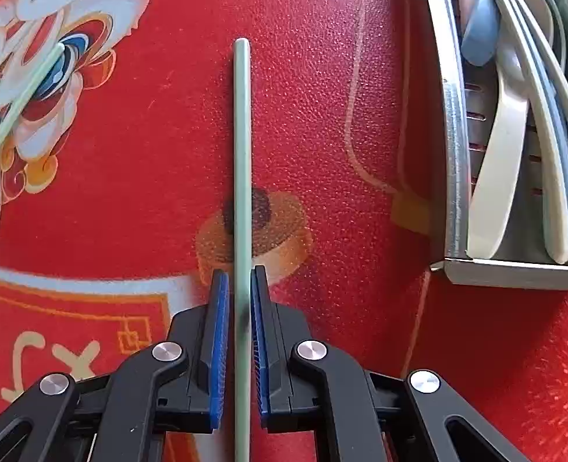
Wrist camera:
The distance from the camera to the spot at (70, 297) comes out to 0.143 m.
The spot at (407, 254) lies at roughly 0.136 m from the camera.
Ranking the spot at (348, 260) and the spot at (0, 134) by depth, the farther comes out as the spot at (0, 134).
The 3D distance between the spot at (13, 325) and the spot at (70, 297) comes to 0.044 m.
By my estimate, the spot at (350, 332) is 0.132 m from the camera.
The spot at (256, 39) lies at roughly 0.162 m from the camera.
Along the camera's viewing axis, the spot at (13, 325) is 0.142 m out.
In the real scene, the spot at (0, 134) and the spot at (348, 260) are separated by 0.204 m, point to point.
